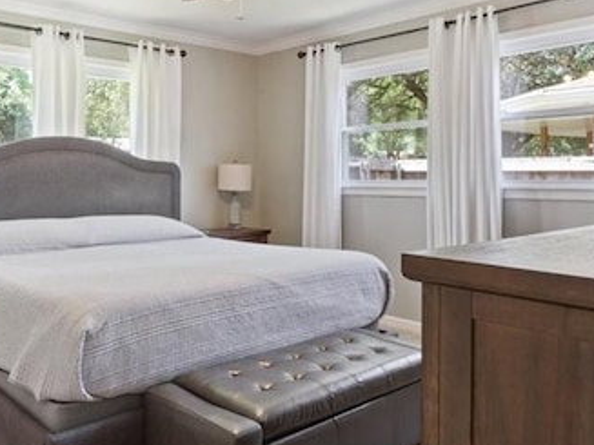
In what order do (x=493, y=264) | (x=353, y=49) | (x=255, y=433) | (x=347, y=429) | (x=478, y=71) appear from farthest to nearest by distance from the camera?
(x=353, y=49) > (x=478, y=71) > (x=347, y=429) > (x=255, y=433) > (x=493, y=264)

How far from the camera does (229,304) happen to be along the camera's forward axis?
241 centimetres

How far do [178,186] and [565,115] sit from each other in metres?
2.89

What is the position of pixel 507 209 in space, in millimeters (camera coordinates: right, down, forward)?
(1401, -102, 4225)

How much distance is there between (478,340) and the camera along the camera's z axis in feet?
2.27

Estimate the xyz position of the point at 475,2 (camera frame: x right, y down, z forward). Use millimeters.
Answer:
(1227, -1555, 4208)

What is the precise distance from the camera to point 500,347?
0.68 meters

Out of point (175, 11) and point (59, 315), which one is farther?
point (175, 11)

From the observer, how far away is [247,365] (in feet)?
7.53

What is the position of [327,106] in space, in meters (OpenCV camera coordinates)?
(0.25, -1.01, 5.01)

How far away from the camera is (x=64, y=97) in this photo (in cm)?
413

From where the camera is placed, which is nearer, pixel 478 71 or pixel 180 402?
pixel 180 402

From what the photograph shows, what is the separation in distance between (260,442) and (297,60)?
4186 mm

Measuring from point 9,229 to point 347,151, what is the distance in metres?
2.95

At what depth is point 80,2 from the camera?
4031 mm

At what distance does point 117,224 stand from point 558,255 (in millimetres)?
3519

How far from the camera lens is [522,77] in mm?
4210

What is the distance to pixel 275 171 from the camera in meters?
5.70

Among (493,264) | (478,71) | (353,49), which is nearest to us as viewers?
(493,264)

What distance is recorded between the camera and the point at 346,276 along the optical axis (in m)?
3.00

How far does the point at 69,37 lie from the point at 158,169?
1.27 metres

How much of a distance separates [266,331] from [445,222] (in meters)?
2.20

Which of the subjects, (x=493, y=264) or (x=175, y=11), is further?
(x=175, y=11)
